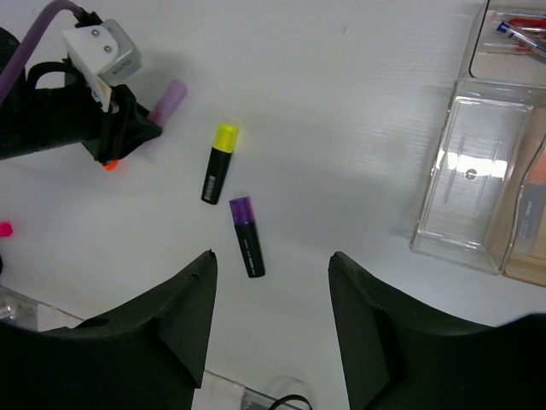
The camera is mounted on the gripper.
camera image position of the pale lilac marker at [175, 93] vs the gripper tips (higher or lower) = higher
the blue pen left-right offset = 233mm to the right
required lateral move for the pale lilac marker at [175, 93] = left
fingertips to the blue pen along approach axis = 232mm
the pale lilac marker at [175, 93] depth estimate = 443mm
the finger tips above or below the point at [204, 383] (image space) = above
